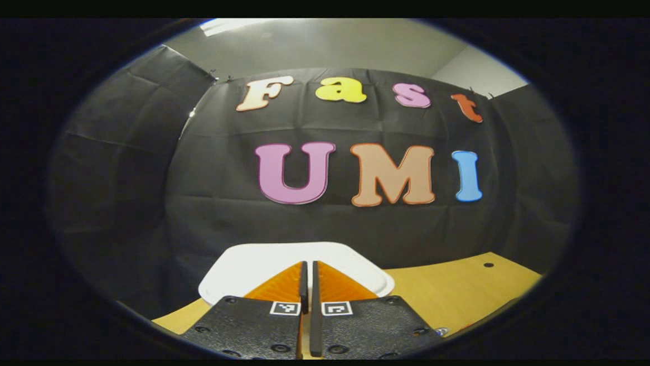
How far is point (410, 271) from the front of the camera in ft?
1.774

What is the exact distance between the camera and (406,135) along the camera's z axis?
2.121 feet

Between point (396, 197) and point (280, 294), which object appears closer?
point (280, 294)

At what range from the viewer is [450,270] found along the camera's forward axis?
0.484m

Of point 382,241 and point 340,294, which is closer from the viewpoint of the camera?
point 340,294

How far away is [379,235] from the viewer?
1.974 ft

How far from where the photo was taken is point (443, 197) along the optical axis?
0.595 m

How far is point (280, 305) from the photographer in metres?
0.066

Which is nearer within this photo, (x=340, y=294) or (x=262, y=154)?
(x=340, y=294)

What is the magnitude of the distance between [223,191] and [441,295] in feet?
3.006

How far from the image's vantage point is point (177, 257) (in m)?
0.566

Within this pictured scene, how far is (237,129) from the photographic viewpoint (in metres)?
0.684

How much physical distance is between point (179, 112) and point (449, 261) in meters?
1.504

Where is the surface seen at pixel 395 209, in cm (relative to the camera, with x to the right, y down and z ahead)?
(26.3, 10.9, 60.9)

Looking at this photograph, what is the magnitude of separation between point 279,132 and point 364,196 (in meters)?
0.438

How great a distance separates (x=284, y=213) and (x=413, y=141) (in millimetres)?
607

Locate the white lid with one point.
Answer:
(241,267)

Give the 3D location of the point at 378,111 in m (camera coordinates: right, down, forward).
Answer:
(0.235, -0.355, 0.686)
